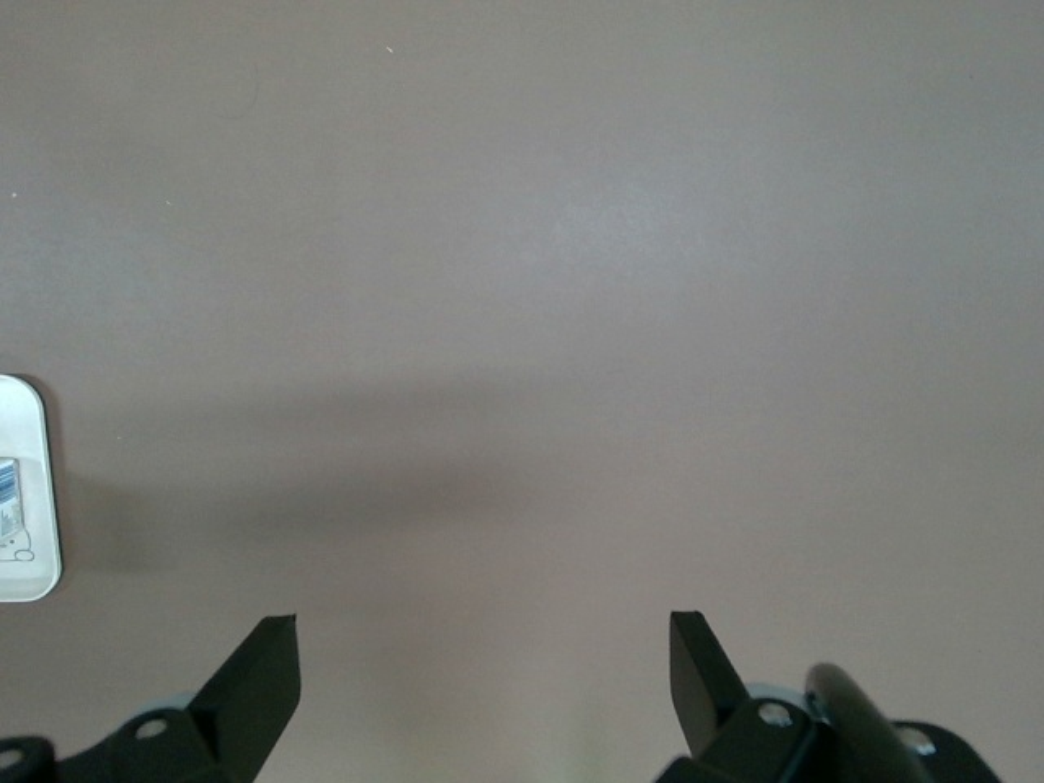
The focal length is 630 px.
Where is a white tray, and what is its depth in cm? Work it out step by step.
Location: (30, 558)
Endpoints: (30, 387), (30, 601)
Span in pixels = 601 - 387 = 214 px
Actual span ~ 21.0 cm
Distance = focal length * actual span / span in pixels = 630 * 21.0 / 214 = 61.8 cm
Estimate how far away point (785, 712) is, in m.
0.10
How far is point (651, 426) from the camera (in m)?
0.60
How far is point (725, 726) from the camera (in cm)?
10.2
